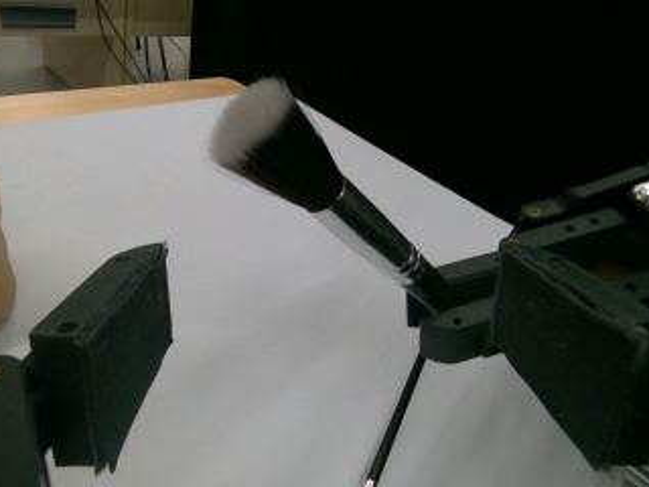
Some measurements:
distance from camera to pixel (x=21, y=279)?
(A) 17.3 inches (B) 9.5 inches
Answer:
(B)
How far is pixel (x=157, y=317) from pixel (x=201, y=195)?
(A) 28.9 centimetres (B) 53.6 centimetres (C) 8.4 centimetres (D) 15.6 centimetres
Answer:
(A)
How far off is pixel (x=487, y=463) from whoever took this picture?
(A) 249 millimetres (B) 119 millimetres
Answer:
(A)
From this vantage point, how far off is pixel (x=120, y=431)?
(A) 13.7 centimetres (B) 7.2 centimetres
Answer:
(B)
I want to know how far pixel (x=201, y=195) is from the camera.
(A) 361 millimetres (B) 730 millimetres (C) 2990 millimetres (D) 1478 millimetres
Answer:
(A)
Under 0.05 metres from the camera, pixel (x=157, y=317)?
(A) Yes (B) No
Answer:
(B)
